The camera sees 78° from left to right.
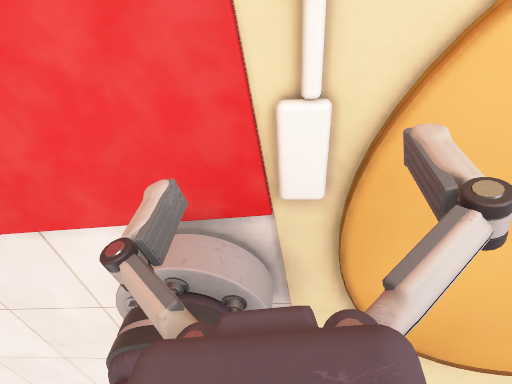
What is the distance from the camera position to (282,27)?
20.0 cm

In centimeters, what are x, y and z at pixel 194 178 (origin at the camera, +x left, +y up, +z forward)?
(5.4, 1.2, 27.8)

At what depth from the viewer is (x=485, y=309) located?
335 millimetres

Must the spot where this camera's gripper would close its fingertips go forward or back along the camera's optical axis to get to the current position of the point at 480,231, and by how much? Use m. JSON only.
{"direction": "back", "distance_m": 0.053}

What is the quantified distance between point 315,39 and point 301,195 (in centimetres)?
12.2

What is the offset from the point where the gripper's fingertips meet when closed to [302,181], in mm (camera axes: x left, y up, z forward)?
(-27, -1, 130)

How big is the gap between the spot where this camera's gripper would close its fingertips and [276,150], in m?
0.13

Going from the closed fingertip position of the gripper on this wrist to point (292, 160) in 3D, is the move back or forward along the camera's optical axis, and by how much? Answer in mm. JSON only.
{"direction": "forward", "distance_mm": 118}

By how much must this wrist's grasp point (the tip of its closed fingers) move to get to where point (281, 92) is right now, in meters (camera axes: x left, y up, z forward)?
(-0.007, 0.063, 0.097)

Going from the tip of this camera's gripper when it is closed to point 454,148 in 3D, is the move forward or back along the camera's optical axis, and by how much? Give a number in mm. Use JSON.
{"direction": "back", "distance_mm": 32}

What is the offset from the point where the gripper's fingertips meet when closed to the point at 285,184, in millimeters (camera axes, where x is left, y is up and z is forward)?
(-14, -3, 133)

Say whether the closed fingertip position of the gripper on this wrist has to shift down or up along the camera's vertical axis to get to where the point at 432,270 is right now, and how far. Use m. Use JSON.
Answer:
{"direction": "down", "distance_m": 0.026}

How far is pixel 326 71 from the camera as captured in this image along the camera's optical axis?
21.4 centimetres

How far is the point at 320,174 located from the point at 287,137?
43mm

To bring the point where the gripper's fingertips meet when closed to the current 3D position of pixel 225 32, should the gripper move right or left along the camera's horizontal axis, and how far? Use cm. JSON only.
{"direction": "left", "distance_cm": 3.1}

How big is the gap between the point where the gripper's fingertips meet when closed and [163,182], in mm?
50

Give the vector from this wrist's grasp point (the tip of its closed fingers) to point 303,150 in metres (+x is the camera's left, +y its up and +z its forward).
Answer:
(-0.025, 0.023, 0.112)

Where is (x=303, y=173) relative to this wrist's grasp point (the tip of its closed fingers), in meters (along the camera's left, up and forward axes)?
(-0.027, 0.006, 0.125)

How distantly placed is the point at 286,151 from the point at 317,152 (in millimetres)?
24

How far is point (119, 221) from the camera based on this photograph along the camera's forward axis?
0.32 meters
